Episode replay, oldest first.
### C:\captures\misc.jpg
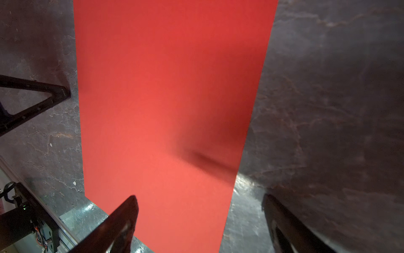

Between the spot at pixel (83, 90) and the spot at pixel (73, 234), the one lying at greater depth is the spot at pixel (73, 234).
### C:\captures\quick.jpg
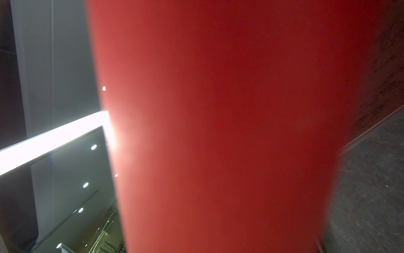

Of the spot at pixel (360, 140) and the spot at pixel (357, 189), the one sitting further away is the spot at pixel (360, 140).
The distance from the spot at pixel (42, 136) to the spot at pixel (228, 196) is 26.0 inches.
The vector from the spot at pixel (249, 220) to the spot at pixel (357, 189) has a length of 20.2 inches.
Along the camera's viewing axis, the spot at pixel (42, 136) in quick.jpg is 18.9 inches out.
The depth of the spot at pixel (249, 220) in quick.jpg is 5.8 inches.
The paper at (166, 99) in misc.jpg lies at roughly 4.9 inches from the camera.
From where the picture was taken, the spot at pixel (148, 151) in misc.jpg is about 5.7 inches away.
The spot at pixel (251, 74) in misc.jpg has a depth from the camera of 3.6 inches.
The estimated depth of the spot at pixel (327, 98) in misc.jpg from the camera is 3.0 inches.
